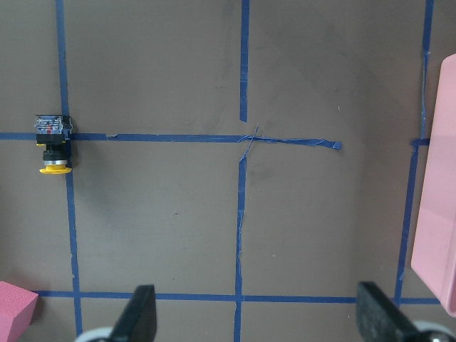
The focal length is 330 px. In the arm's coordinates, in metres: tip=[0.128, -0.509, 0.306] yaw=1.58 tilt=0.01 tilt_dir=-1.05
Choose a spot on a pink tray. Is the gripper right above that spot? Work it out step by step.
Pink tray: pixel (434, 247)
Where the gripper would land: (241, 190)
Error right in the picture ≈ 0.241 m
Error up in the picture ≈ -0.071 m
Picture right, in the arm's axes = (cos(yaw), sin(yaw)) = (cos(1.58), sin(1.58)) = (-0.009, 1.000)
Picture up, in the arm's axes = (-sin(yaw), cos(yaw)) = (-1.000, -0.009)
Move = error right * picture right + error up * picture up = 0.241 * (-0.009, 1.000) + (-0.071) * (-1.000, -0.009) = (0.069, 0.242) m
Goal = tip + move = (0.128, -0.509) + (0.069, 0.242) = (0.197, -0.267) m
Length of the move = sqrt(0.069^2 + 0.242^2) = 0.252 m
Lined up (within 0.02 m)? 0.252 >= 0.02, so no
